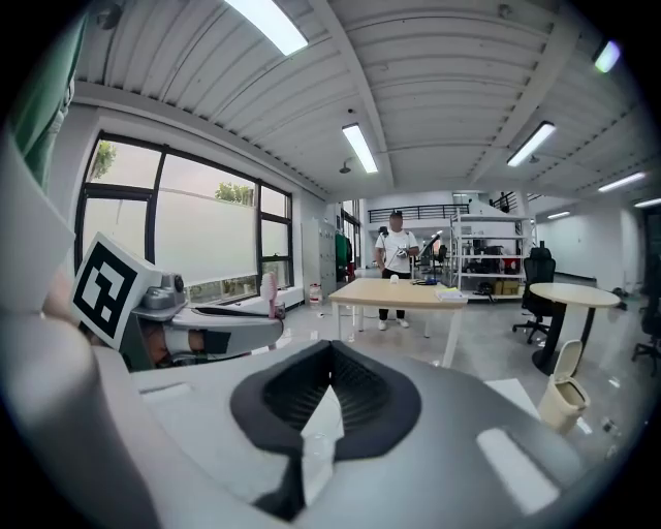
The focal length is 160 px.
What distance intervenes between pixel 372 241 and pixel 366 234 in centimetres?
34.2

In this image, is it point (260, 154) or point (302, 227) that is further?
point (302, 227)

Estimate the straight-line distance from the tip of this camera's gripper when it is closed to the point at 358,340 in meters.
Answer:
1.966

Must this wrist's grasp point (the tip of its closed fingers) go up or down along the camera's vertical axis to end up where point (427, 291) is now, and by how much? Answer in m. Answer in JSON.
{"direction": "down", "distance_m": 0.181}

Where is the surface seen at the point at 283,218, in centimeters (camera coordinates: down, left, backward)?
(-97.6, 106.8, -318.9)

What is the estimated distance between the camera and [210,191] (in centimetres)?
184.6

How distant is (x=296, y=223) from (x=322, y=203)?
123.9 cm

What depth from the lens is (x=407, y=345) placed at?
5.234 feet

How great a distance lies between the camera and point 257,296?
2.618 meters

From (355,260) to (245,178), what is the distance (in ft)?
12.738

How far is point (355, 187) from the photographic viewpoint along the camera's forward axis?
387.7 centimetres

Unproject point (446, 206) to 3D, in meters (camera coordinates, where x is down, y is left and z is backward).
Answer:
(-1.846, -3.617, -4.161)

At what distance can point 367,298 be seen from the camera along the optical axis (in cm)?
113.5

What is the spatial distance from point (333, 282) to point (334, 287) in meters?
0.162

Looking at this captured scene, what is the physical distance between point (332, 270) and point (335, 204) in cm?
227.8

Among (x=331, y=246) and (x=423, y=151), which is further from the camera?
(x=331, y=246)

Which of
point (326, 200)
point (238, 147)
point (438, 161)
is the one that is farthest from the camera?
point (326, 200)

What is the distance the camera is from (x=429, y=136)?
1774mm

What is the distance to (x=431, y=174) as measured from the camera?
2.891 metres

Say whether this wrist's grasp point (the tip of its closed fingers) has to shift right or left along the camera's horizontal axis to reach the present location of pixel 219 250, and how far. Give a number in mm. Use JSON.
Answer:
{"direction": "left", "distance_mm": 1725}

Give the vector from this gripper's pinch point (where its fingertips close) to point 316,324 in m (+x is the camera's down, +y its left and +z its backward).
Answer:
(0.878, 0.247, -2.169)

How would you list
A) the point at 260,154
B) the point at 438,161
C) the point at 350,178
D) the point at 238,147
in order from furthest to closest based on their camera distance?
1. the point at 350,178
2. the point at 438,161
3. the point at 260,154
4. the point at 238,147

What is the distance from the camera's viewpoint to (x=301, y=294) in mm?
3336

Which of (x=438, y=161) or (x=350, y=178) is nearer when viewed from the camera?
(x=438, y=161)

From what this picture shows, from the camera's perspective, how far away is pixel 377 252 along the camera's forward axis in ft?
6.813

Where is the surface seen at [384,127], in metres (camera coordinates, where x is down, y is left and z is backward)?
(-1.931, -0.728, -1.727)

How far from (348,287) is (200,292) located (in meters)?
2.084
